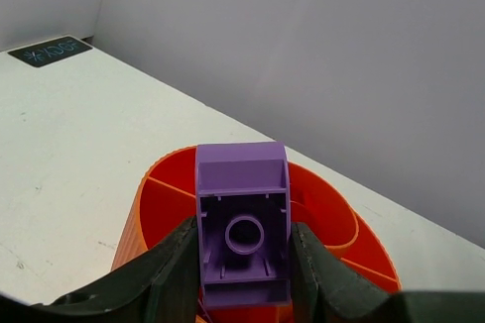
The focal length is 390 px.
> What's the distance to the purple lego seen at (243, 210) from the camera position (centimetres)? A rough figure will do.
13 cm
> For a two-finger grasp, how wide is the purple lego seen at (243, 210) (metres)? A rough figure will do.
0.03 m
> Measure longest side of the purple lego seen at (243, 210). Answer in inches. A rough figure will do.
2 in
